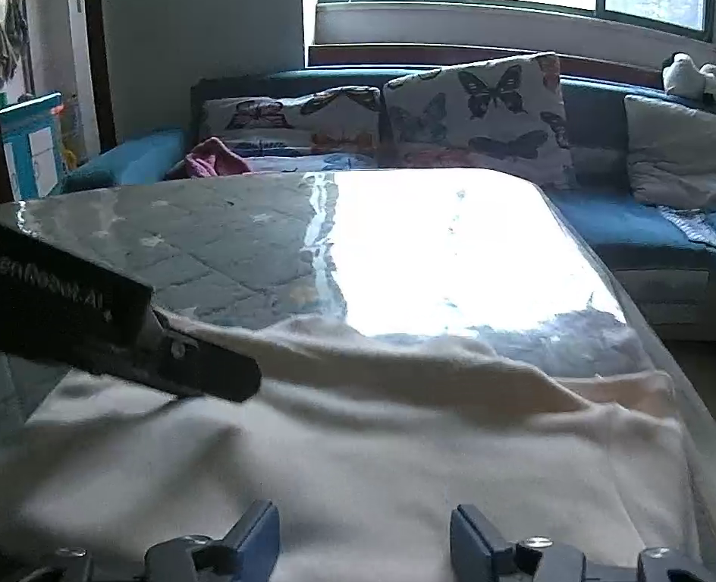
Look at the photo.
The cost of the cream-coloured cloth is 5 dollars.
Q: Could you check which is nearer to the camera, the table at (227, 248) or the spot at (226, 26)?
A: The nearer one is the table at (227, 248).
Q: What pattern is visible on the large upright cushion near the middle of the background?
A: The cushion is decorated with a butterfly pattern.
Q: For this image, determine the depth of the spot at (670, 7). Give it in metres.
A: That's 2.42 m.
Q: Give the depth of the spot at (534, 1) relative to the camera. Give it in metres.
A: Maybe 2.51 m.
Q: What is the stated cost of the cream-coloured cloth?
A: The stated cost of the cloth is 5 dollars.
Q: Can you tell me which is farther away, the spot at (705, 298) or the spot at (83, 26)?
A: My answer is the spot at (83, 26).
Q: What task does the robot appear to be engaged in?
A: Handling or folding a cloth
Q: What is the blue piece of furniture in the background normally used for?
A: Sitting or lounging
